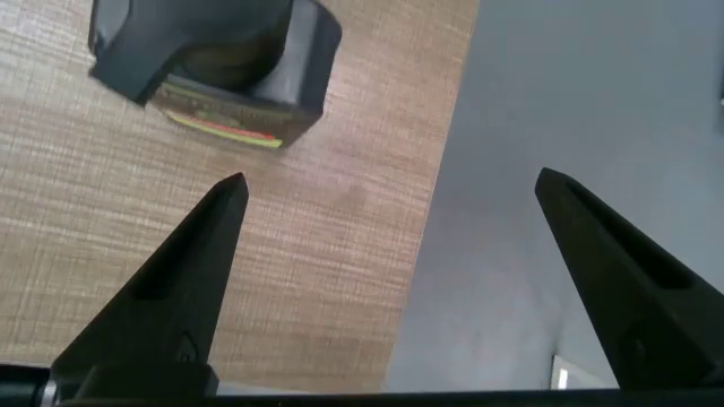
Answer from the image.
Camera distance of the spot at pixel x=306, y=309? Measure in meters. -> It's roughly 0.212 m from the lens.
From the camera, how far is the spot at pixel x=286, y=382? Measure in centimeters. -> Looks like 21.1 cm.
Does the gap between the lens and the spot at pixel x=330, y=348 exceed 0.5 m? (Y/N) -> N
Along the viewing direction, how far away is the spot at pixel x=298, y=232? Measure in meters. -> Estimated at 0.209 m.
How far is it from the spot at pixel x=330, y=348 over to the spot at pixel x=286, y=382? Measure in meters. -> Estimated: 0.031 m.
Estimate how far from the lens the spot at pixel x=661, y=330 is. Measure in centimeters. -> That's 7.1 cm.
